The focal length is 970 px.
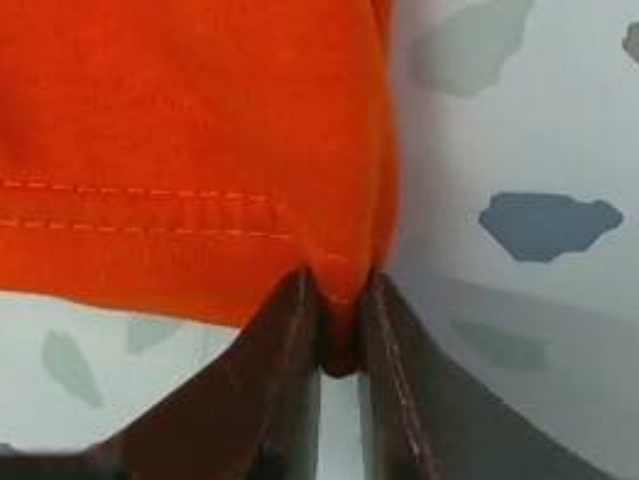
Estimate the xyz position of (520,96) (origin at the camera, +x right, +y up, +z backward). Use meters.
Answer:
(0.028, 0.020, -0.134)

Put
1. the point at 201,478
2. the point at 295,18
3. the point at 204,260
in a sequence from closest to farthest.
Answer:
the point at 201,478 < the point at 295,18 < the point at 204,260

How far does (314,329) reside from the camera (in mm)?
132

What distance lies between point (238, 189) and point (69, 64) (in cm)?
3.2

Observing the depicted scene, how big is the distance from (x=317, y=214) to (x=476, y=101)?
1.10 inches

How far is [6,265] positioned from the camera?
16.2cm

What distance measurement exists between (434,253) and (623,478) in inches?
2.96

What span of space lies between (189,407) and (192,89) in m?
0.061

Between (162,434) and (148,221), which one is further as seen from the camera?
(148,221)

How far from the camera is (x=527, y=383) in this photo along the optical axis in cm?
15.0

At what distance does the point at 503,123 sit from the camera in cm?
13.6

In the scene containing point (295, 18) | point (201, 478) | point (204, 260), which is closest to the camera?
point (201, 478)

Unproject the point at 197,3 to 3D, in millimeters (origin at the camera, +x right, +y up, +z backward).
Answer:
(-17, 33, -133)

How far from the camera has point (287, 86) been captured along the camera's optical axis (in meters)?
0.134

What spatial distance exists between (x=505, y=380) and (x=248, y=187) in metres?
0.050

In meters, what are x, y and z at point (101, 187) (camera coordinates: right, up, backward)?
(-0.034, 0.008, -0.153)

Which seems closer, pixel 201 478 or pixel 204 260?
pixel 201 478

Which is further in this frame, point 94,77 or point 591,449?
point 94,77

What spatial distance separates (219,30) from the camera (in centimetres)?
13.4

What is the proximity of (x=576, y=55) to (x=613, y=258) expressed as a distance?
30mm

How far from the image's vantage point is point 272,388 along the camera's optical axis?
0.101 meters

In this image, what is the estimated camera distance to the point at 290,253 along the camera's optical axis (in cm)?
14.7

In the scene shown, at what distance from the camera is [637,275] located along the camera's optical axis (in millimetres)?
139
